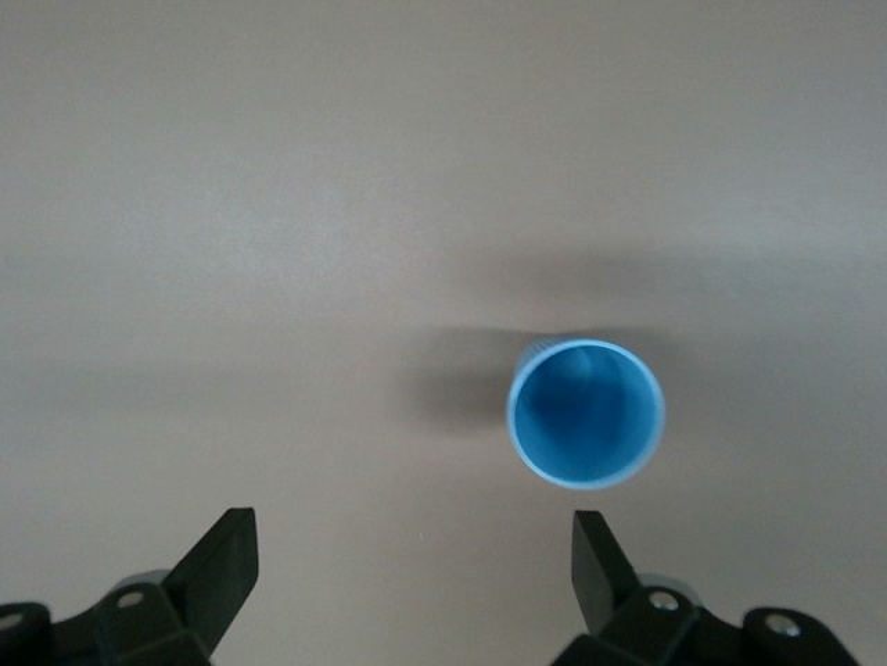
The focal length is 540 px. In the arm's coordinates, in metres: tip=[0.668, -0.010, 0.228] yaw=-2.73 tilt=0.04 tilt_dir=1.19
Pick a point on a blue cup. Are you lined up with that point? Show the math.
Blue cup: at (586, 405)
Where the gripper would land: (442, 390)
Error right in the image ~ 0.100 m
Error up in the image ~ -0.010 m
Image right, in the arm's axes = (cos(yaw), sin(yaw)) = (cos(-2.73), sin(-2.73)) = (-0.916, -0.400)
Image up, in the arm's axes = (-sin(yaw), cos(yaw)) = (0.400, -0.916)
Move = error right * image right + error up * image up = 0.100 * (-0.916, -0.400) + (-0.010) * (0.400, -0.916) = (-0.096, -0.031) m
Goal = tip + move = (0.668, -0.010) + (-0.096, -0.031) = (0.572, -0.041) m
Distance to move = sqrt((-0.096)**2 + (-0.031)**2) = 0.101 m
Lined up (within 0.02 m)? 0.101 >= 0.02, so no
